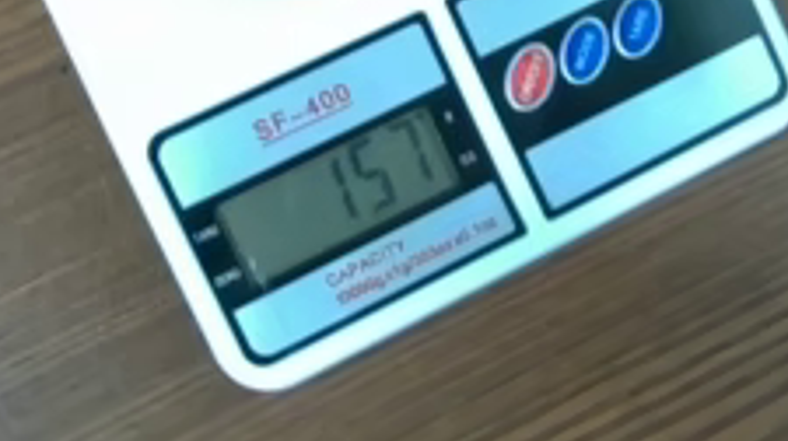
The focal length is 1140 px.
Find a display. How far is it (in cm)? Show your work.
Pixel: (358, 187)
Endpoints: (234, 251), (444, 139)
Size in pixels = √((444 - 234)² + (251 - 139)²) = 238 px
Actual size ≈ 5.3 cm
Depth = focal length × actual size / size in pixels = 1140 × 5.3 / 238 = 25.4 cm
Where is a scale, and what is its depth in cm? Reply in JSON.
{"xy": [390, 117], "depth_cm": 25.7}
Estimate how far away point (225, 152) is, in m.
0.25
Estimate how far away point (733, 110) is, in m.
0.27
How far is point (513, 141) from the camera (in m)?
0.26
